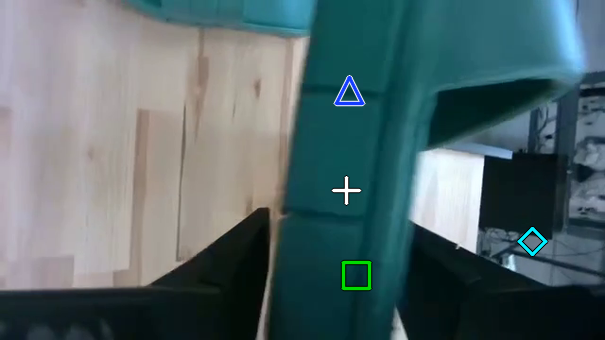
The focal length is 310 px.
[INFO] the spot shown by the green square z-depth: 0.07 meters
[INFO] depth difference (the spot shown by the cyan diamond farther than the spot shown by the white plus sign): 2.67 meters
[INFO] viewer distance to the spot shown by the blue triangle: 0.07 meters
